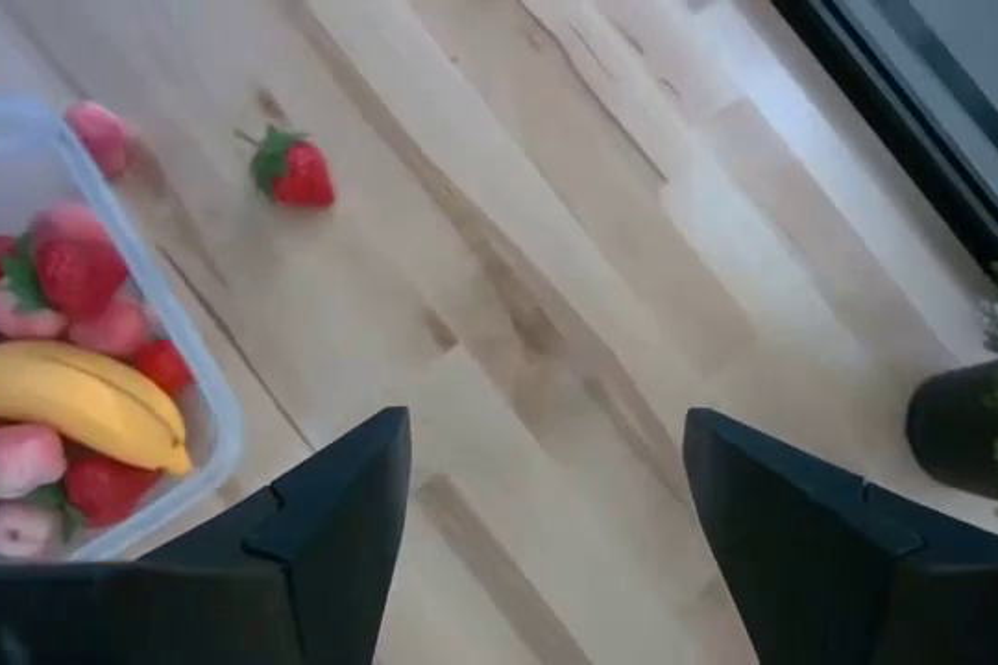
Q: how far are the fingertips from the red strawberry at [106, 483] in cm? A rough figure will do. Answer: 22
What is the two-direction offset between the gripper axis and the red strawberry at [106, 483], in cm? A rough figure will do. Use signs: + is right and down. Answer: -17, 8
